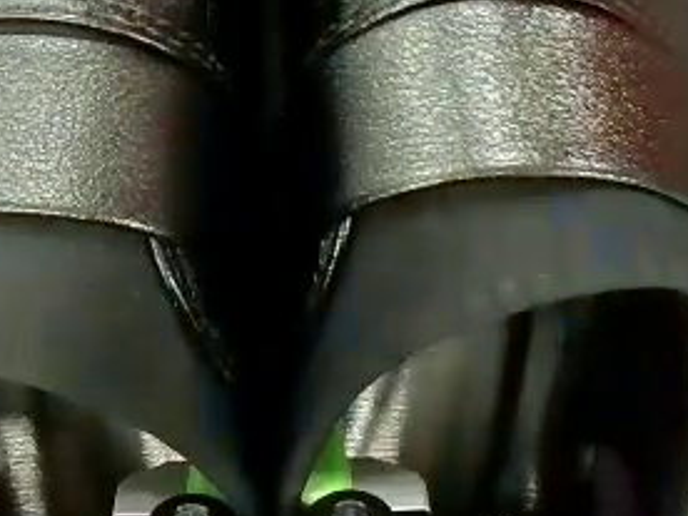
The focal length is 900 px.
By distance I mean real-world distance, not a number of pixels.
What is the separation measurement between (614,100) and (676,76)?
0.54 inches

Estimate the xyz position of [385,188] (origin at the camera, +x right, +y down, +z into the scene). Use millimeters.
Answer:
(5, -8, 106)

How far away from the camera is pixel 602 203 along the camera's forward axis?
100mm

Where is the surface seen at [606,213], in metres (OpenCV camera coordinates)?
(0.030, -0.005, 0.100)

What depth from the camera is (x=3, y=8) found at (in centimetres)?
10.4

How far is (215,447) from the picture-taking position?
106mm

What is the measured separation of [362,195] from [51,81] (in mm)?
40

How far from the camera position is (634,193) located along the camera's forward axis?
10.2cm

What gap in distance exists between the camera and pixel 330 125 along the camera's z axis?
115 mm

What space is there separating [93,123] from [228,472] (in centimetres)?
4.5

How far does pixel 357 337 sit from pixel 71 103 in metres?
0.044

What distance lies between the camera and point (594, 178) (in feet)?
0.331

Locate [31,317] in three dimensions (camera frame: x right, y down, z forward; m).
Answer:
(-0.034, 0.007, 0.096)

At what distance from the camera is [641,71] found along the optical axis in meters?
0.107

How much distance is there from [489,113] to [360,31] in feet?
0.073

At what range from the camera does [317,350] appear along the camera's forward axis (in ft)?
0.356

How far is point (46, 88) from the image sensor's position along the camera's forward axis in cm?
10.2

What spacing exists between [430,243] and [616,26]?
1.47 inches
